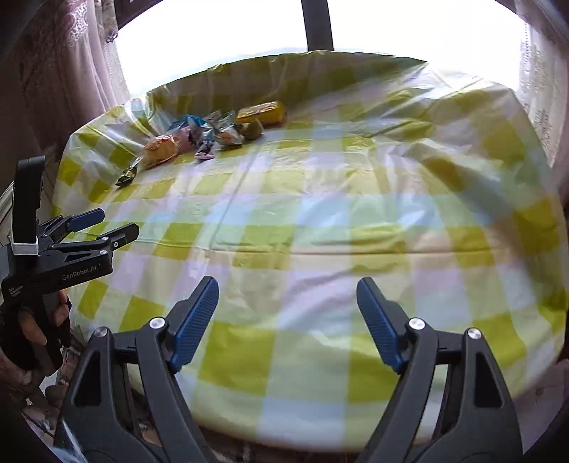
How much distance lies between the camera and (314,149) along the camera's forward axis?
1.130 feet

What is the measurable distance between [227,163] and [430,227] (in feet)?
1.034

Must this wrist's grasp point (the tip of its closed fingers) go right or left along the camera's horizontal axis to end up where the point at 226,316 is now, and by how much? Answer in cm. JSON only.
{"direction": "left", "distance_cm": 5.2}

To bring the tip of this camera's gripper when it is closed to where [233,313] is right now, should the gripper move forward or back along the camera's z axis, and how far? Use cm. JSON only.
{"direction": "forward", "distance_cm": 3.7}

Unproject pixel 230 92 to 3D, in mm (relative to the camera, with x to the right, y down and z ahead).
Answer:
(-146, -333, 478)

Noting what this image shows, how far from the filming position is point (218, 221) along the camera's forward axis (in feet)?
0.817

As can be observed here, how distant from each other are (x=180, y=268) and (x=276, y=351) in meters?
0.132

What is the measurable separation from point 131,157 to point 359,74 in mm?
581

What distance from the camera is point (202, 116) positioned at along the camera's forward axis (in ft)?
1.656

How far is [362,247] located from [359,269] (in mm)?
24

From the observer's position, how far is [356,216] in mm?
225

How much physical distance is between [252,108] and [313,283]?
0.423 metres

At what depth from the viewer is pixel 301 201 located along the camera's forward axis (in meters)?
0.253

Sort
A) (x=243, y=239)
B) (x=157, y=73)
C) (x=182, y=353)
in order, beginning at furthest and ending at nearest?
(x=157, y=73), (x=243, y=239), (x=182, y=353)

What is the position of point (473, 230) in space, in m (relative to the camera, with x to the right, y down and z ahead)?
(0.210, 0.010, 0.180)

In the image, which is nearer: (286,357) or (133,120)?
(286,357)

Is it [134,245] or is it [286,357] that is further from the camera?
[134,245]

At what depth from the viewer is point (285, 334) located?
5.89 inches

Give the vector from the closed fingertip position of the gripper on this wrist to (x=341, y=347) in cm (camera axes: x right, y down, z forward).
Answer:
(3.7, 5.4, 0.6)

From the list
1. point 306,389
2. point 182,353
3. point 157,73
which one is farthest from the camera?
point 157,73

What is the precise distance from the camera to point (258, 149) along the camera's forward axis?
371mm

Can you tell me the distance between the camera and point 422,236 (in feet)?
0.625

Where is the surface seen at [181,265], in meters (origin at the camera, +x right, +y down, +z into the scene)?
(-0.112, 0.046, 0.209)

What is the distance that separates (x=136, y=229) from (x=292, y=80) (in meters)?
0.455

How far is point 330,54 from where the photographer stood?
0.390 meters

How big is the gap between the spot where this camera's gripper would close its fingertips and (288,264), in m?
0.066

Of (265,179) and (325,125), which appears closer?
(265,179)
